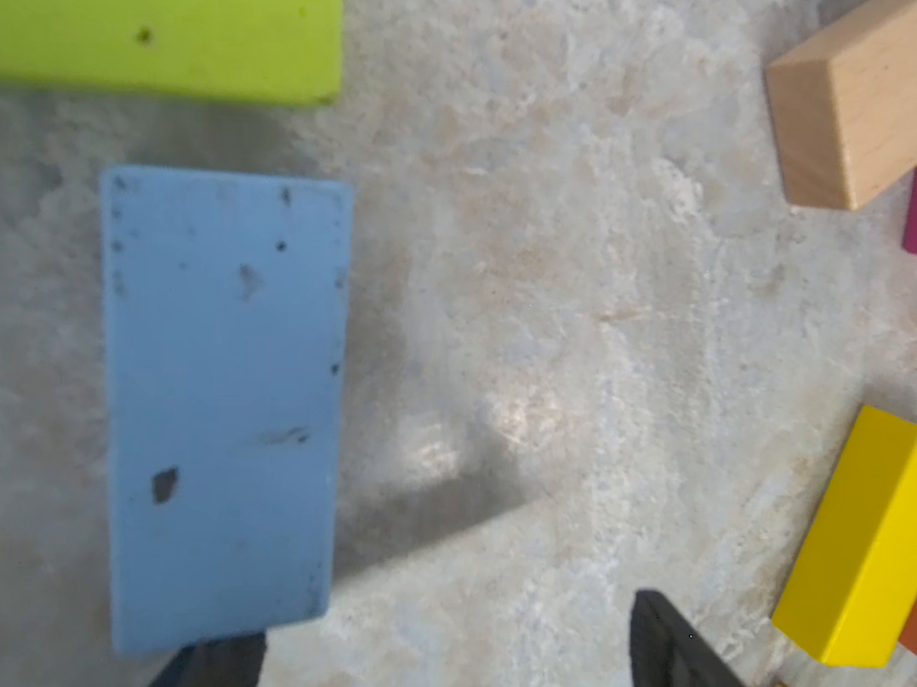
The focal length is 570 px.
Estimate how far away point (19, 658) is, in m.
0.085
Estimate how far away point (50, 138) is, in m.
0.073
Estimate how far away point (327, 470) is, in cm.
8.2
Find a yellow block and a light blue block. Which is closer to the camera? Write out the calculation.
Yellow block: pixel (906, 468), depth ≈ 13.6 cm
Light blue block: pixel (225, 249), depth ≈ 6.9 cm
Compare the depths: 6.9 < 13.6
Answer: light blue block
